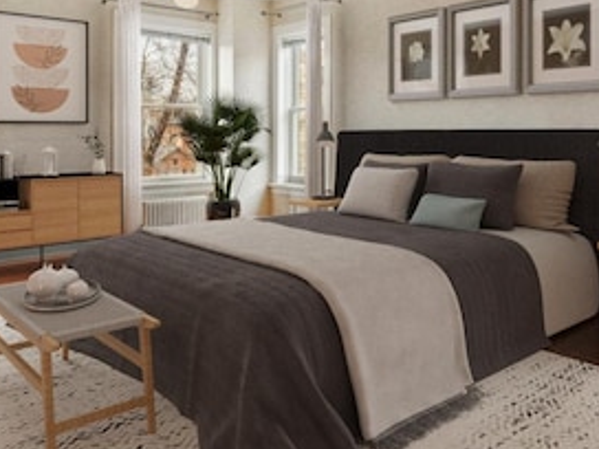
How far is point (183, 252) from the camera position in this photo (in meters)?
3.42

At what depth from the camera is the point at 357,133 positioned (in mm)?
5582

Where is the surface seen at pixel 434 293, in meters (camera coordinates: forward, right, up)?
(2.89, 0.59, -0.29)

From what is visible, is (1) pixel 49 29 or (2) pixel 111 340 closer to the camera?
(2) pixel 111 340

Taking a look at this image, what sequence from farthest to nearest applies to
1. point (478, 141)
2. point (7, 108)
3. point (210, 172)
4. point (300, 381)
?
point (210, 172), point (7, 108), point (478, 141), point (300, 381)

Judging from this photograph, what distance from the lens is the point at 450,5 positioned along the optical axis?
483 centimetres

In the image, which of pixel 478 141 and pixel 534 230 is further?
pixel 478 141

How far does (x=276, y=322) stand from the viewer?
250 centimetres

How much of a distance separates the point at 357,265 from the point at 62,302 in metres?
1.15

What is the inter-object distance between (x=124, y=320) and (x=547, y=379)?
1.81 metres

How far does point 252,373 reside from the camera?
7.94 ft

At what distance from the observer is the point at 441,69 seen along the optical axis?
4965mm

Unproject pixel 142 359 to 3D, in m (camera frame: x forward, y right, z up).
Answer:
(2.86, -0.58, -0.50)

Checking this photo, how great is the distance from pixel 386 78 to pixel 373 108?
12.8 inches

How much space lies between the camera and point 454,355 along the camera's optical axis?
9.50 ft

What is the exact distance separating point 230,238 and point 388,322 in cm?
115

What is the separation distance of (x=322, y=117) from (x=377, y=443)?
3.95m

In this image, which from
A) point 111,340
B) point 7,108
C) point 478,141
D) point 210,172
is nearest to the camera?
point 111,340

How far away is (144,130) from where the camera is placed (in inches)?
269

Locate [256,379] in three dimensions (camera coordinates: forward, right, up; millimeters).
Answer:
(2413, -121, -507)

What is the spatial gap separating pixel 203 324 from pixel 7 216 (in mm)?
3505

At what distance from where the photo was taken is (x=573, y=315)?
3.59 metres

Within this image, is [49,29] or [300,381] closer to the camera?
[300,381]
